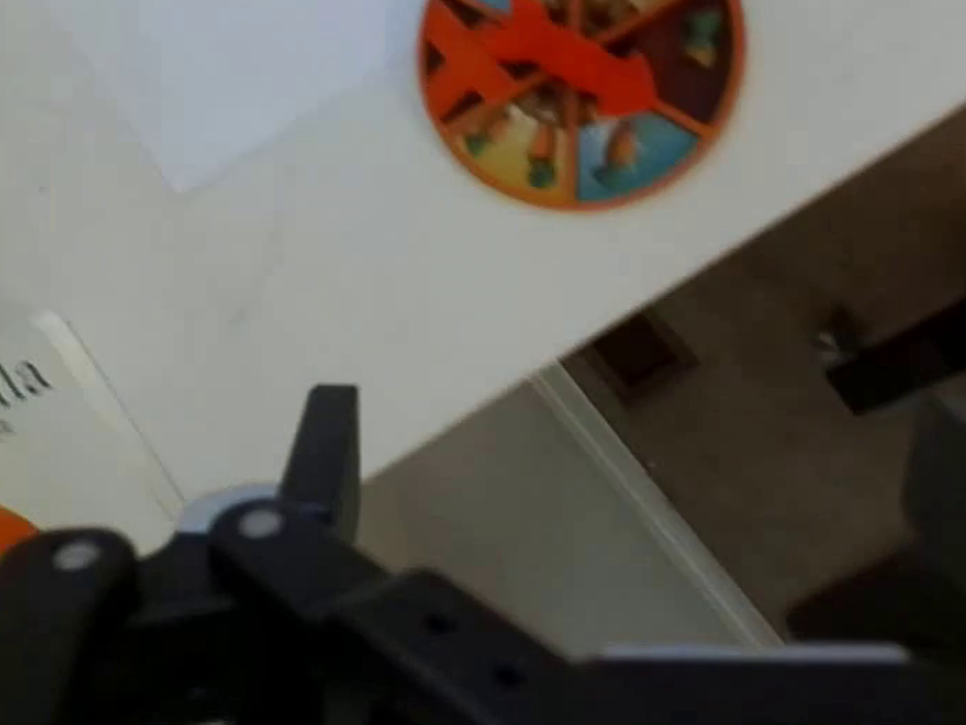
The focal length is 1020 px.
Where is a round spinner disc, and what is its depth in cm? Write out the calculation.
Pixel: (640, 156)
Opposite edges: (428, 1), (731, 108)
Span in the image = sqrt((731 - 428)^2 + (108 - 1)^2) = 321 px
Physical span: about 9.6 cm
Depth = focal length * physical span / span in the image = 1020 * 9.6 / 321 = 30.5 cm
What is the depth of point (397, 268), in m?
0.348
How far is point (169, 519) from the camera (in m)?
0.406
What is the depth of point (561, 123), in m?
0.314
